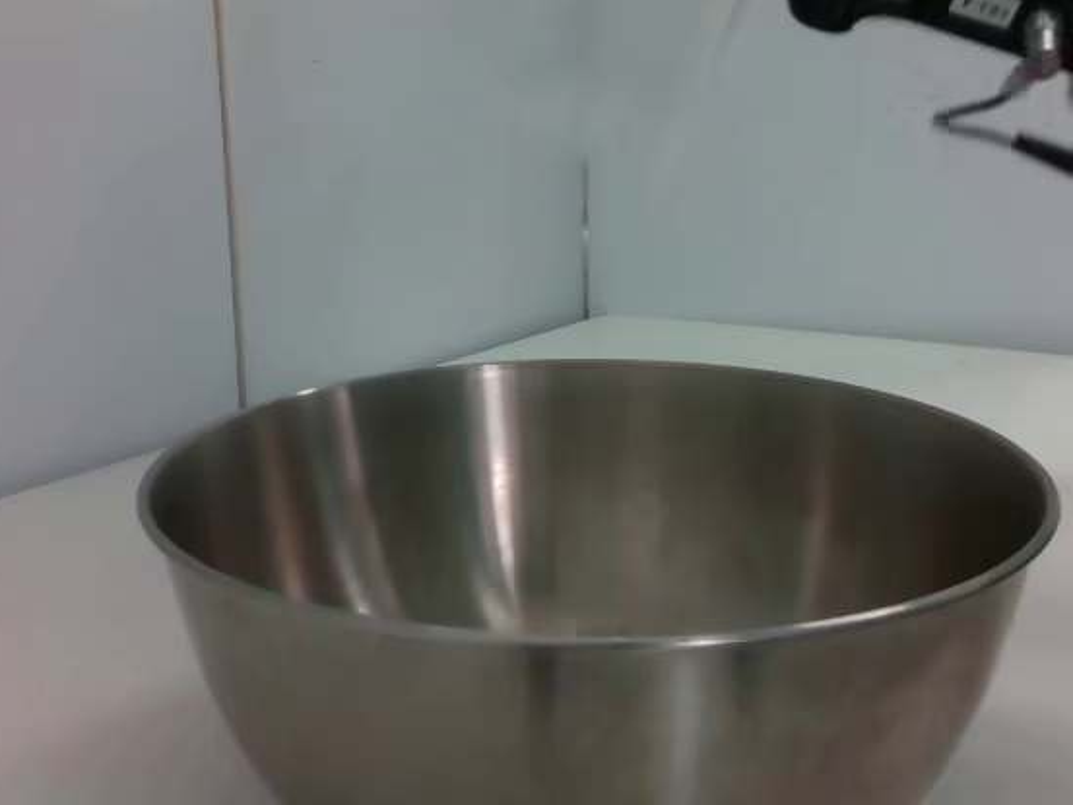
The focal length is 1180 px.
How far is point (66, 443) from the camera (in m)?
0.606
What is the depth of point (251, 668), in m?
0.230
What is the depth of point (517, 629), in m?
0.388
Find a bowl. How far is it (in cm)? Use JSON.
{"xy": [544, 582], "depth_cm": 39.3}
